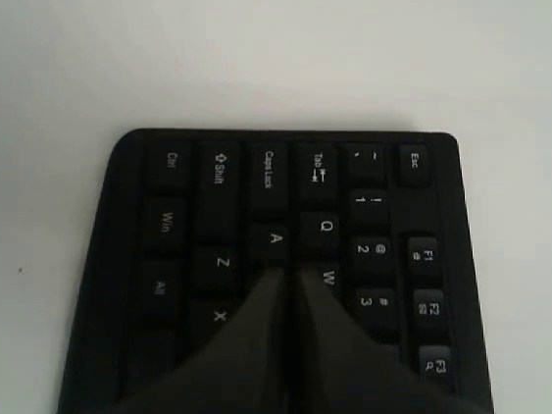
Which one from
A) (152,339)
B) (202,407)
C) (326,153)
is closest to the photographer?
(202,407)

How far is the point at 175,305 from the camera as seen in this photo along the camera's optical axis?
166 mm

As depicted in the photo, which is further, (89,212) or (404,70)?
(404,70)

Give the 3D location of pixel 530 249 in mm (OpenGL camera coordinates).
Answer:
(103, -17, -197)

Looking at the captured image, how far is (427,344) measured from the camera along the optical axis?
0.536 ft

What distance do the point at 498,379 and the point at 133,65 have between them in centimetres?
19.5

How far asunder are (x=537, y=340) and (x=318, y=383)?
15.4 cm

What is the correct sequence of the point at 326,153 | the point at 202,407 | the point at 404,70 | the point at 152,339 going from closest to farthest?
the point at 202,407
the point at 152,339
the point at 326,153
the point at 404,70

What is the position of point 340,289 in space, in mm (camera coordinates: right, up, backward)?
(22, -29, -168)

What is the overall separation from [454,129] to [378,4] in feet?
0.238

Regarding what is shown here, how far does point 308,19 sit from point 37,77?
4.87 inches

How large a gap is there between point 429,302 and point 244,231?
2.73 inches

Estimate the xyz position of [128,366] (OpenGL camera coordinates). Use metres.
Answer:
(-0.048, -0.052, -0.161)

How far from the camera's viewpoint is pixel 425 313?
16.6 centimetres

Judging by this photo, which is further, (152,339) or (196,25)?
(196,25)

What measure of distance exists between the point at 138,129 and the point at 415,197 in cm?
11.1

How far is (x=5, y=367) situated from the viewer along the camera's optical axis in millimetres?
175

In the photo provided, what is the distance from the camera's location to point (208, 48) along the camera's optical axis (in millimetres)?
219

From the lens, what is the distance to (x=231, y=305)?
166 millimetres

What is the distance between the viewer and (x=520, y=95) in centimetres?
21.9

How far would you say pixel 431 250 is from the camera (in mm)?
173

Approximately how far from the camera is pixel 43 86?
0.209 m

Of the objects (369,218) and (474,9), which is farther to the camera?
(474,9)
